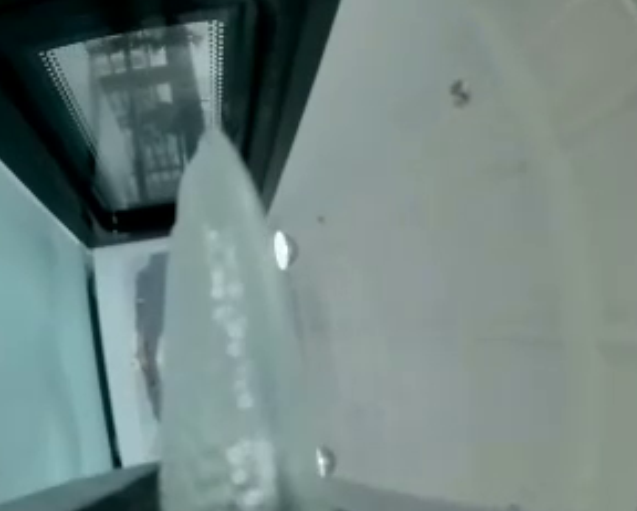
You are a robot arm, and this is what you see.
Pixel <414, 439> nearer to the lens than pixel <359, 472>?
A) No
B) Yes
B
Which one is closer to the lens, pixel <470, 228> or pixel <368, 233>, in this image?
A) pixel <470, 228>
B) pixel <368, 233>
A
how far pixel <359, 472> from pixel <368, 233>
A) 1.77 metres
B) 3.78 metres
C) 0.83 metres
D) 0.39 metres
B
